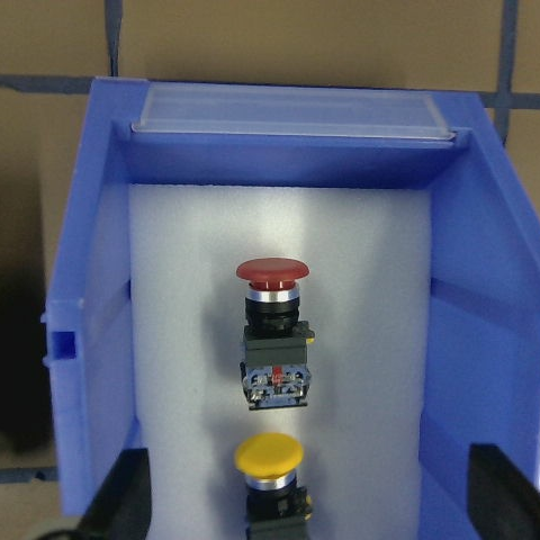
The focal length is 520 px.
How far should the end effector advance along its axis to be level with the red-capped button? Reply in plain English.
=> Ignoring sideways offset, the red-capped button is ahead of the fingertips along the tool axis by 11.1 cm.
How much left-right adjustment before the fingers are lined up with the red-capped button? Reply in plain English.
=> The horizontal offset in the image from the tool tip to the red-capped button is 0.9 cm to the left.
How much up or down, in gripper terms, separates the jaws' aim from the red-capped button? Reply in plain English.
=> In the gripper frame, the vertical correction needed to align with the red-capped button is 4.4 cm up.
